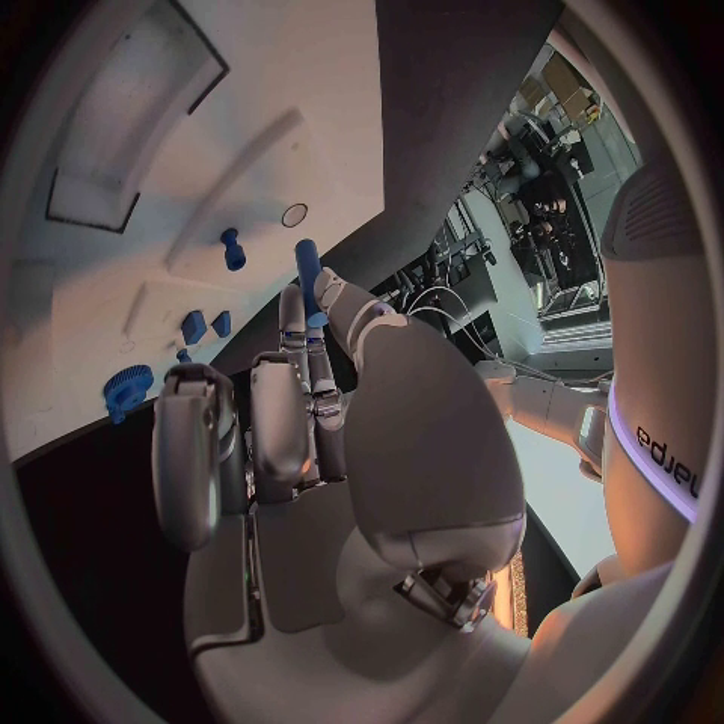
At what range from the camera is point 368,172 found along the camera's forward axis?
0.146 metres

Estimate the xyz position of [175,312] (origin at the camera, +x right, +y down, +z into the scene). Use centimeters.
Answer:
(-14.8, -3.2, 12.5)

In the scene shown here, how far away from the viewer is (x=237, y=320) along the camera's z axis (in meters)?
0.226

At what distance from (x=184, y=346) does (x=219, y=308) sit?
55 millimetres

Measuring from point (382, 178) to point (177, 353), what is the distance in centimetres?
25.4

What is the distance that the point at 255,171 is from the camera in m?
0.082

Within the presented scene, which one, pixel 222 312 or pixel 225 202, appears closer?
pixel 225 202

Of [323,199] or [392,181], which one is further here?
[392,181]

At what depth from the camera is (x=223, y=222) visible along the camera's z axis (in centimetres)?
9.7

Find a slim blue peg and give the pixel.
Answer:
(308, 278)

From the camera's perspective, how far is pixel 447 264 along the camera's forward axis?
1.264m

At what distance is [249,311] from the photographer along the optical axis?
0.764ft

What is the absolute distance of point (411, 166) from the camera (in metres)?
0.169

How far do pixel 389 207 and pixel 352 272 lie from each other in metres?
0.153

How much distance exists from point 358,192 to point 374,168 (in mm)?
25

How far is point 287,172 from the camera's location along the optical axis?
97 millimetres

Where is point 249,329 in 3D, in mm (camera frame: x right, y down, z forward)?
(-171, -41, 297)

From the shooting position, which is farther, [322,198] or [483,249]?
[483,249]
